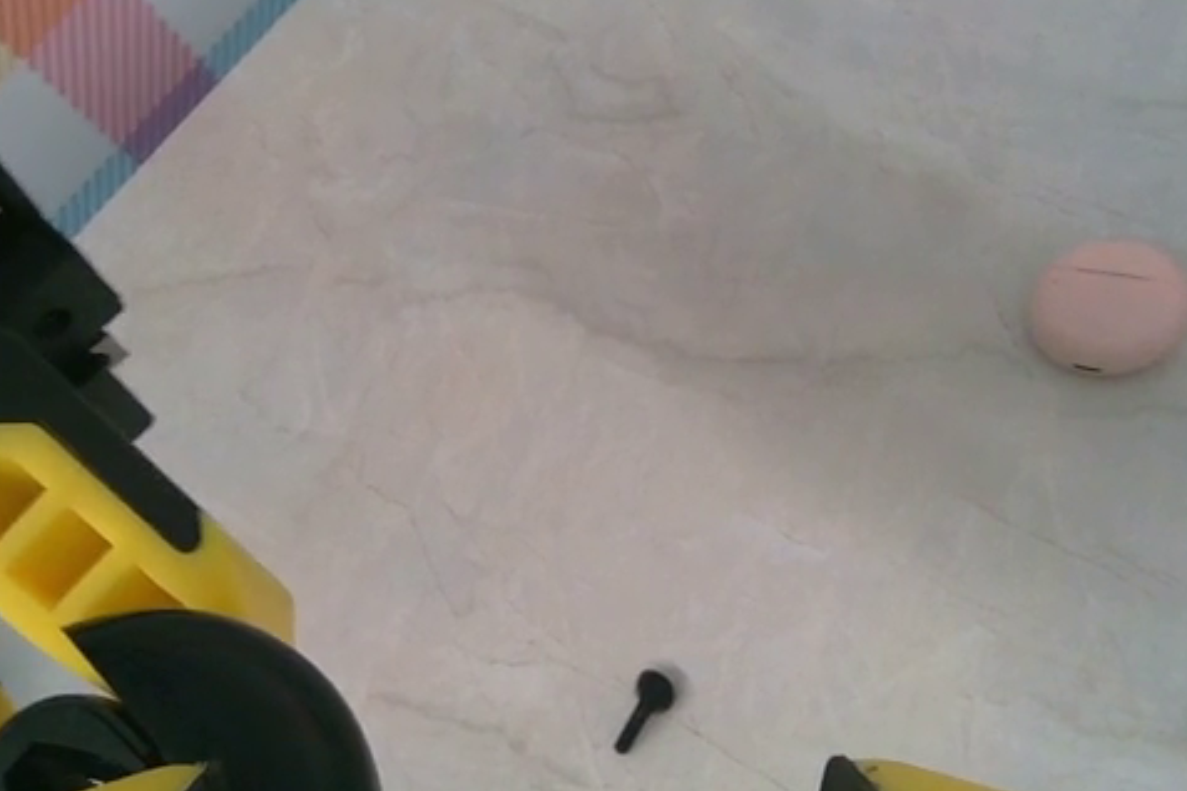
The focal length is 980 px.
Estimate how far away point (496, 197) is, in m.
0.509
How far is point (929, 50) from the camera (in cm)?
43.4
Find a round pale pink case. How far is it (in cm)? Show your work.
Position in the image: (1113, 307)
Edge pixels: (1102, 373), (1119, 242)
Size in pixels = √((1119 − 1102)² + (373 − 242)²) = 132 px
Real size ≈ 4.8 cm
Depth = focal length × real size / size in pixels = 980 × 4.8 / 132 = 35.6 cm
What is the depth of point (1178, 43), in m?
0.386
